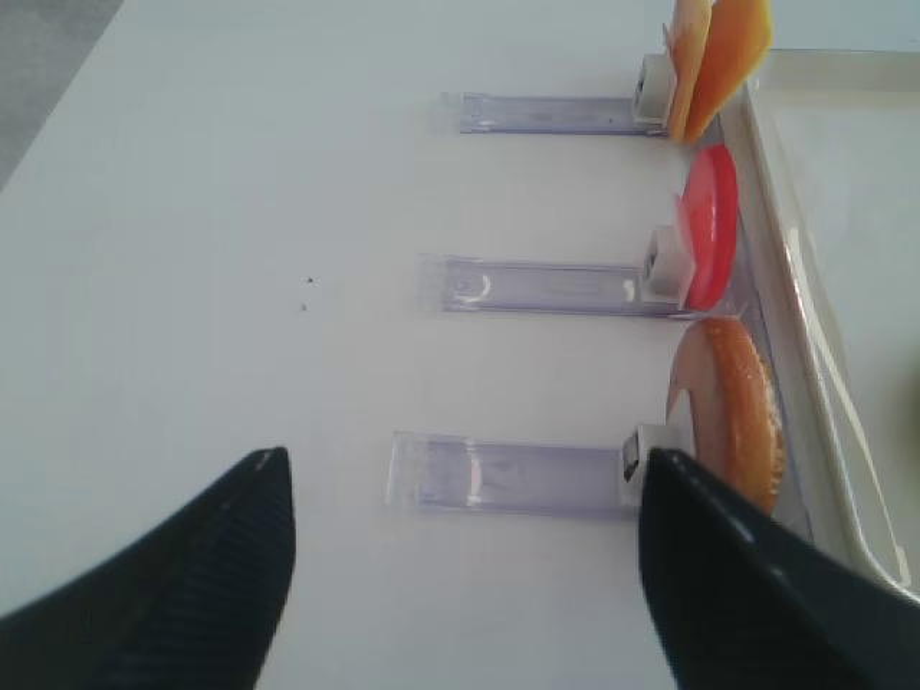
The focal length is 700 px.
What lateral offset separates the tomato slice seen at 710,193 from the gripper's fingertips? 118 mm to the right
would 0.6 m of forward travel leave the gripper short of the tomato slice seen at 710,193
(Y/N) N
